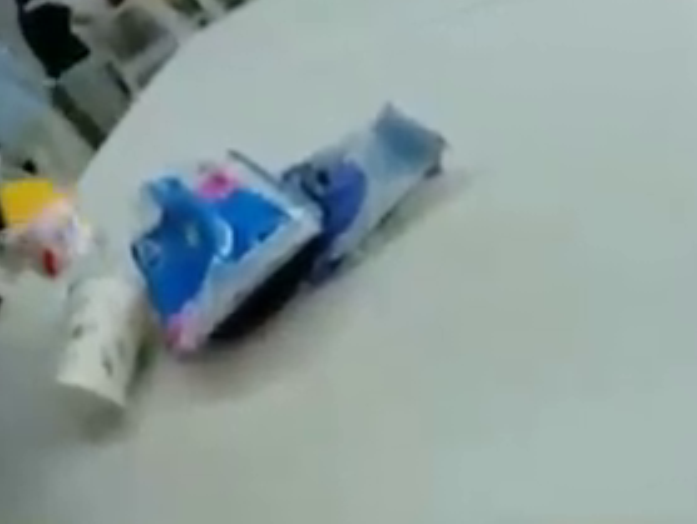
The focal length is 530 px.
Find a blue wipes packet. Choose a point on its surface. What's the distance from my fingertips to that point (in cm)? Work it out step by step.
Where the fingertips would meet: at (321, 512), depth ≈ 12.8 cm
Blue wipes packet: at (229, 224), depth ≈ 29.6 cm
Ahead = object depth - fingertip depth = 29.6 - 12.8 = 16.8 cm
Right of the fingertips ≈ -3.8 cm
Down from the fingertips ≈ -9.6 cm
Distance = √(ahead² + right² + down²) = √(16.8² + (-3.8)² + (-9.6)²) = 19.7 cm
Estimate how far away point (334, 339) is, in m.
0.272
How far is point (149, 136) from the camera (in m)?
0.743
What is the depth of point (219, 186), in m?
0.327
